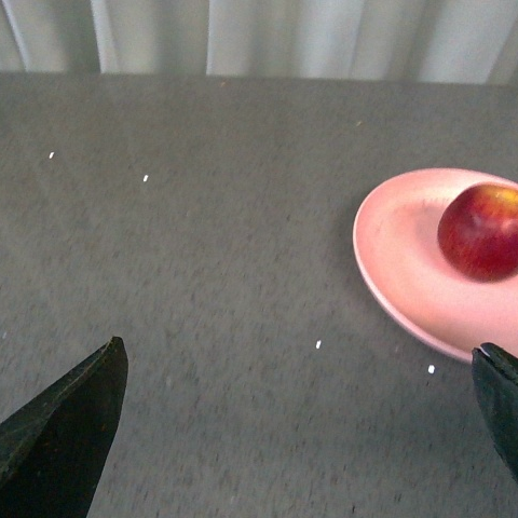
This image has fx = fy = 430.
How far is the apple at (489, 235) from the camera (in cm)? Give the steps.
Actual size ~ 8.0 cm
Endpoints: (482, 281), (498, 185)
Size in pixels = sqrt((498 - 482)**2 + (281 - 185)**2) = 97 px
Distance = focal length * actual size / size in pixels = 430 * 8.0 / 97 = 35.5 cm
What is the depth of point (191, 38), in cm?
61.5
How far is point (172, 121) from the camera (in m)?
0.557
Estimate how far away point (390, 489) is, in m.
0.268
